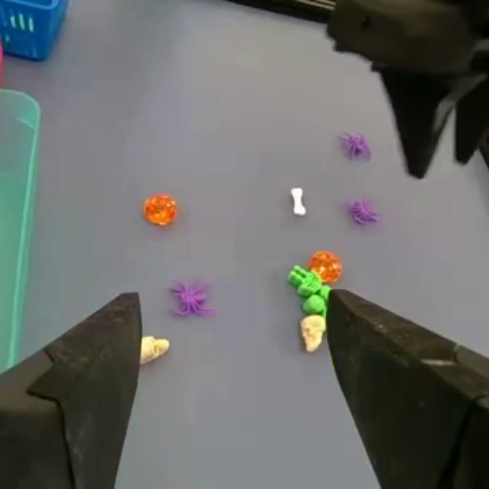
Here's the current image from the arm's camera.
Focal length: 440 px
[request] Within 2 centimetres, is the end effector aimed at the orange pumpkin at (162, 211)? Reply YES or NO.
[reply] NO
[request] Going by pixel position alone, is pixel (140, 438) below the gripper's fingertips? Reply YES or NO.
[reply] YES
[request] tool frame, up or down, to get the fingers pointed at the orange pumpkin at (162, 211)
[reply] down
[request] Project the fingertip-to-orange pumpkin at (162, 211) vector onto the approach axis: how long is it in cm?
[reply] 20.9
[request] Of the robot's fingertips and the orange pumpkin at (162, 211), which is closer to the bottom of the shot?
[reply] the robot's fingertips
